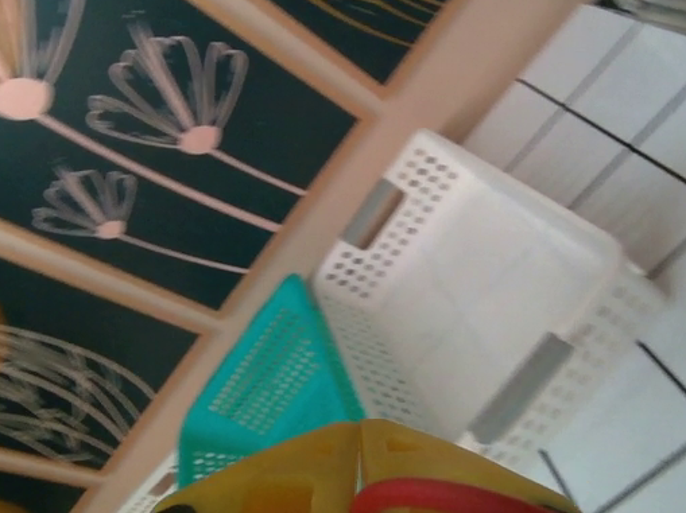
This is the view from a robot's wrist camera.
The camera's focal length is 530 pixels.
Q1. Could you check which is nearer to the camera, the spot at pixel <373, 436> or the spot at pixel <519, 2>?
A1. spot at pixel <373, 436>

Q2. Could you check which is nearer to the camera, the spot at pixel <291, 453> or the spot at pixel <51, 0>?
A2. spot at pixel <291, 453>

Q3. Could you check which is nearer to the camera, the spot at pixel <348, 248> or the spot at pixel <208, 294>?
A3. spot at pixel <348, 248>

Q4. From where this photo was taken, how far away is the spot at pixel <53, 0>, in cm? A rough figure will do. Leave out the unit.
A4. 47

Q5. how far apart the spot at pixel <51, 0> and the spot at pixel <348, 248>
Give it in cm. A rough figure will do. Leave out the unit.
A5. 36

